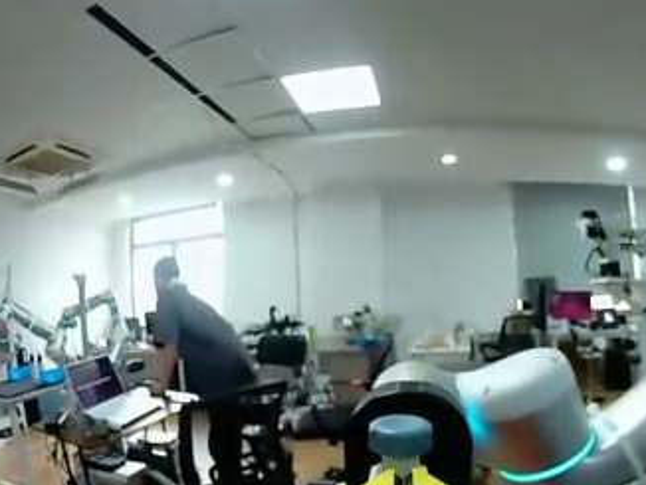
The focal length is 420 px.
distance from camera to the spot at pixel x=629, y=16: 1.59 metres.
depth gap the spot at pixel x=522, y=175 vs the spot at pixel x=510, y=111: 1.33 metres.
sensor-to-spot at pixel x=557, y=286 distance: 4.49 metres.
